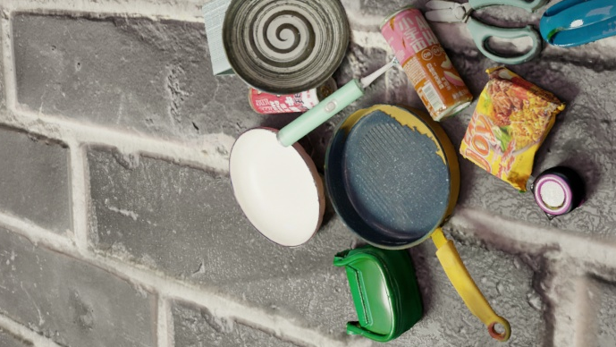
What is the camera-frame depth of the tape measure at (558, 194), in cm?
97.0
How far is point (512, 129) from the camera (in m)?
0.978
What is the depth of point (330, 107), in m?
1.115
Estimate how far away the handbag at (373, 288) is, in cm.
114.8
